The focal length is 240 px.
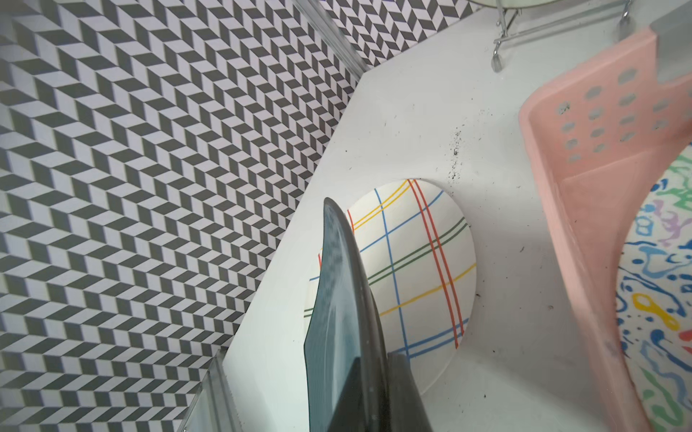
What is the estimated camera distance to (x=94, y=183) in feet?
1.267

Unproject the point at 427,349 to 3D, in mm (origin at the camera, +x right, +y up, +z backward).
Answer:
(60, -102, -211)

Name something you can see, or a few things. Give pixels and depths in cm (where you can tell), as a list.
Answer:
- teal plate [337,300]
- plaid plate [412,269]: 25.7 cm

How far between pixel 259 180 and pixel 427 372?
0.484m

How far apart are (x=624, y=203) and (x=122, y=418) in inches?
29.66

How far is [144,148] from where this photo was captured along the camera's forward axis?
1.371ft

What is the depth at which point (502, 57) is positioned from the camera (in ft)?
0.980

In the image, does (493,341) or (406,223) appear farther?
(406,223)

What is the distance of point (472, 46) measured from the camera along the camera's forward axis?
352 millimetres

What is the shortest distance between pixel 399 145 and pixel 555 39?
0.655 feet

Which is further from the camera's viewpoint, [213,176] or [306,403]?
[213,176]

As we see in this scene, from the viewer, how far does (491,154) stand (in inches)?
9.96

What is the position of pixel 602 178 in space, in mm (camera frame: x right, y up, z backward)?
(177, 32, -175)

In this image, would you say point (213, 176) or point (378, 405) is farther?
point (213, 176)

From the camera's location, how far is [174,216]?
1.495 ft

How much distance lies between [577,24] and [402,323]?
13.10 inches

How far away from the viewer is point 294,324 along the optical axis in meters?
0.375

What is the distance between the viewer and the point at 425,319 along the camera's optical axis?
0.224 metres
